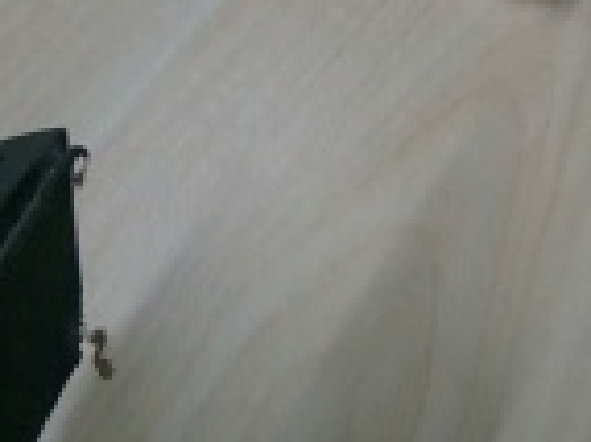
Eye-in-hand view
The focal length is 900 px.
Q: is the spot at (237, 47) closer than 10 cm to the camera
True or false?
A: false
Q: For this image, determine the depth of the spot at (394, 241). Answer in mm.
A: approx. 128 mm
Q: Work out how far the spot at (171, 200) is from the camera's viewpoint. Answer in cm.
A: approx. 12.8 cm
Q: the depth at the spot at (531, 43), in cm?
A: approx. 14.5 cm
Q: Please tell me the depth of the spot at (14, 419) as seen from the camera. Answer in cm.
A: approx. 7.9 cm
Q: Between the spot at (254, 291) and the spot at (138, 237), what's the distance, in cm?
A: approx. 1.8 cm
